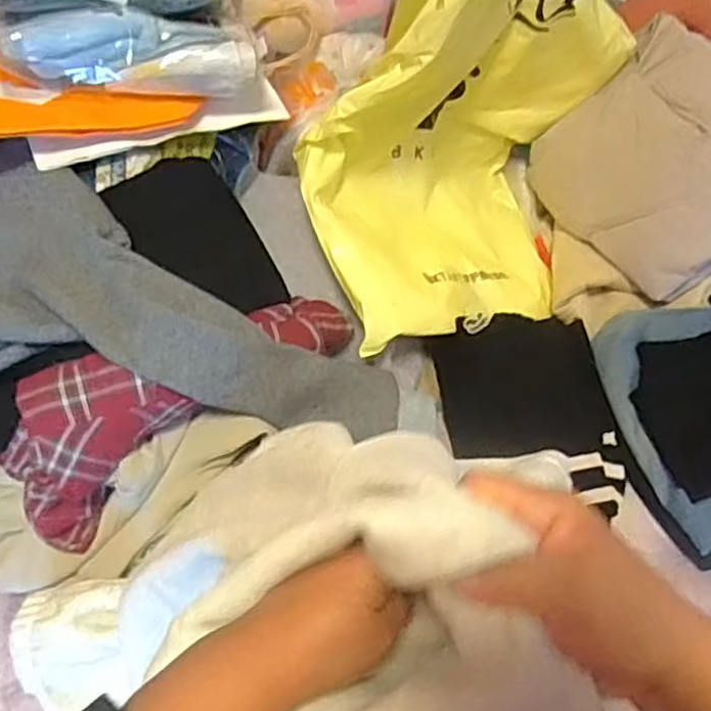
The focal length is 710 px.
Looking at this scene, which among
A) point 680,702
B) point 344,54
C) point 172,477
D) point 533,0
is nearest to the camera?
point 680,702

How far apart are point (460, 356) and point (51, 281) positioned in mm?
480

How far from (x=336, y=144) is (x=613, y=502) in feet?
1.766

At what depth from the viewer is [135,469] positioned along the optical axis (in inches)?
28.01

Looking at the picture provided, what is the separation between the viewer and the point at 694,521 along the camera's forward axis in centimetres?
82.5

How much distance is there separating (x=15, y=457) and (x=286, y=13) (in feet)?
2.332

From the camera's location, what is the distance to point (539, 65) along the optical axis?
0.899m

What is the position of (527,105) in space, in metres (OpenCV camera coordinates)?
(0.236, -0.342, 0.969)

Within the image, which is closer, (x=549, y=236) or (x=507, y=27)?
(x=507, y=27)

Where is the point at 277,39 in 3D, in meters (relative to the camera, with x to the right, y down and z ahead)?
(-0.113, -0.461, 1.035)

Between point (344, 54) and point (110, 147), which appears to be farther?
point (344, 54)

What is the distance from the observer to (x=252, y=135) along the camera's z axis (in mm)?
925

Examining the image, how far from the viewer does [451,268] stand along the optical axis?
35.98 inches

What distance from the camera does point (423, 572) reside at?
291mm

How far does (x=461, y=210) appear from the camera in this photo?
103.3cm

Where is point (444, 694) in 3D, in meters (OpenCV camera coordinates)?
(0.037, 0.142, 0.298)

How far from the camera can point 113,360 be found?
663 millimetres

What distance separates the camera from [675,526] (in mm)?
850

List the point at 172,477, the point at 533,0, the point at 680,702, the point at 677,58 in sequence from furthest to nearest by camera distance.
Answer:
1. the point at 677,58
2. the point at 533,0
3. the point at 172,477
4. the point at 680,702

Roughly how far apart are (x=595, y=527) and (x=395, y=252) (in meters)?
0.611

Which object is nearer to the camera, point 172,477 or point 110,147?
point 172,477

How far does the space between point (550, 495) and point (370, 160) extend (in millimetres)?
671

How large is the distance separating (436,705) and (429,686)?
0.012 metres
